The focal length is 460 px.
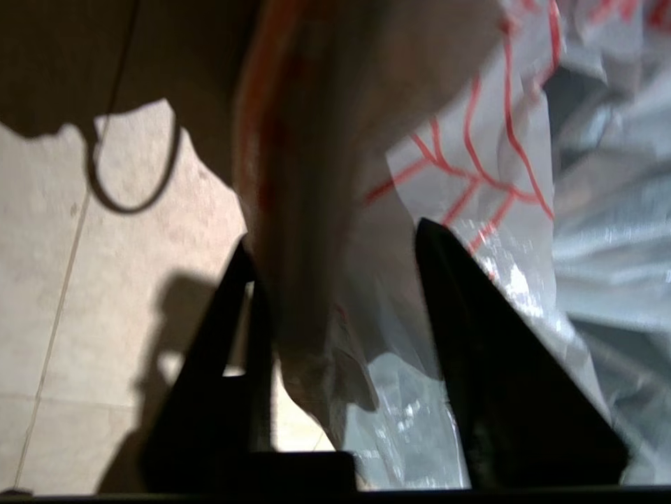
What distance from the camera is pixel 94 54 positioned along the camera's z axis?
30.3 centimetres

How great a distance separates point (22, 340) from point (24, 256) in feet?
0.27

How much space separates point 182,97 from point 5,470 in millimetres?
407

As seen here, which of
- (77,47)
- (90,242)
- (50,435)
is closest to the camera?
(77,47)

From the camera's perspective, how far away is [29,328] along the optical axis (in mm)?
374

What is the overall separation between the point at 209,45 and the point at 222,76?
0.02 m

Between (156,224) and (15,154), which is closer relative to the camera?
(15,154)

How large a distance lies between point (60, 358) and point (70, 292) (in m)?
0.07

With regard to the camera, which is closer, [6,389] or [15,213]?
[15,213]

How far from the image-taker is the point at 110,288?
1.250 ft

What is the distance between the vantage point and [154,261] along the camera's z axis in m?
0.38

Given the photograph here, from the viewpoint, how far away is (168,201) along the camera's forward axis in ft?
1.20

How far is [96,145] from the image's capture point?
0.33 meters

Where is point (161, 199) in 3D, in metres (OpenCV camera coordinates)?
(-0.141, -0.042, 0.363)

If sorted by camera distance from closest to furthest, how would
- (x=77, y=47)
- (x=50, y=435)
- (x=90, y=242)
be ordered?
(x=77, y=47) < (x=90, y=242) < (x=50, y=435)

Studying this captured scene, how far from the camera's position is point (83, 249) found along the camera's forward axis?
359 millimetres

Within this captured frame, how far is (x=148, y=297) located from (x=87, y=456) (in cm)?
20.1

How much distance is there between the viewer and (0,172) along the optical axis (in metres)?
0.31

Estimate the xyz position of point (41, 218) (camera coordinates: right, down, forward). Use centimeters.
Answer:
(-22.7, -2.6, 33.7)

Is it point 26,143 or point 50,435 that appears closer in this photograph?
point 26,143

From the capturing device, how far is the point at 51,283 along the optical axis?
363 mm

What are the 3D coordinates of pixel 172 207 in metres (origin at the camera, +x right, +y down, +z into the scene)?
(-0.134, -0.037, 0.369)
